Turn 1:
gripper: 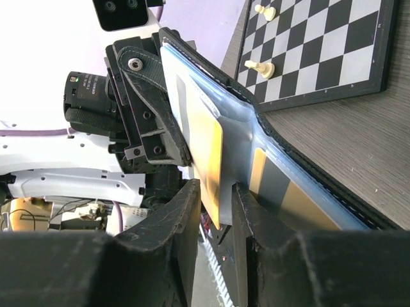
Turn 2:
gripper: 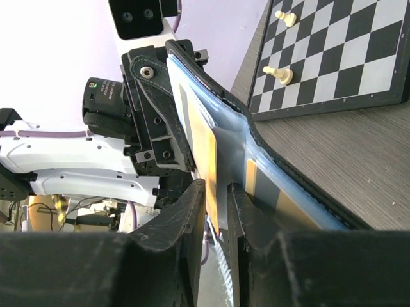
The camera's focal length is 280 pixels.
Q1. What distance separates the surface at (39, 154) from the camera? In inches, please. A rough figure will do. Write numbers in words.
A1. fifteen inches

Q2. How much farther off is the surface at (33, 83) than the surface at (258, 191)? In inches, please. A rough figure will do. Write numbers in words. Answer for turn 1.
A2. twenty-one inches

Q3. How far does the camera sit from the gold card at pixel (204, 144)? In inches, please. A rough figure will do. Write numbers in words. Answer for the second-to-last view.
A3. six inches

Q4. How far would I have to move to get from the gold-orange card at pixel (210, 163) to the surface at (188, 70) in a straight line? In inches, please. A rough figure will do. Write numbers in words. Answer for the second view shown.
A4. two inches

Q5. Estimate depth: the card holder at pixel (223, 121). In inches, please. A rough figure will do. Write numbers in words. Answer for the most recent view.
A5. five inches

